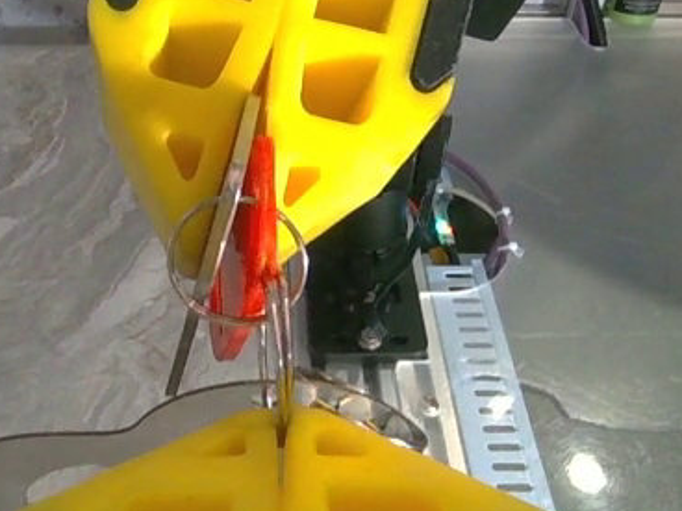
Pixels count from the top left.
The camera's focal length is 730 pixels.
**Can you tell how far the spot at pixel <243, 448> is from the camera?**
Roughly 8.2 cm

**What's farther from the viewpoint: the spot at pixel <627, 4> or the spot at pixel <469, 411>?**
The spot at pixel <627, 4>

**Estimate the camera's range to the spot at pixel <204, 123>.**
Roughly 9.6 cm

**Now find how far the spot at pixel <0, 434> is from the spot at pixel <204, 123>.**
Roughly 35.2 cm

